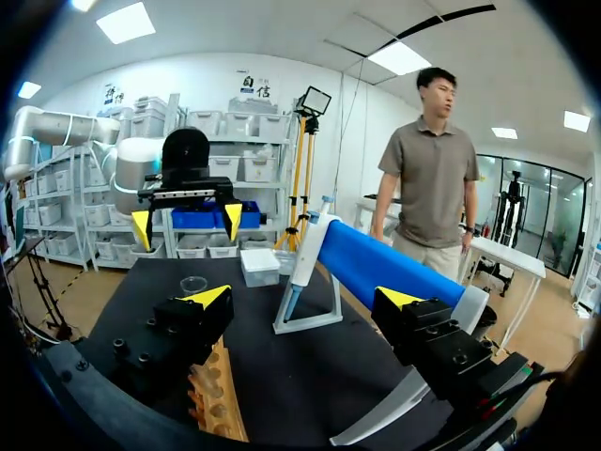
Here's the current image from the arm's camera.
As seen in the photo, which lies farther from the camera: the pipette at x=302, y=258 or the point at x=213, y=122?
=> the point at x=213, y=122
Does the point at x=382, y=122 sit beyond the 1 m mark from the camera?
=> yep
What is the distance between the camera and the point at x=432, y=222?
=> 0.73 m
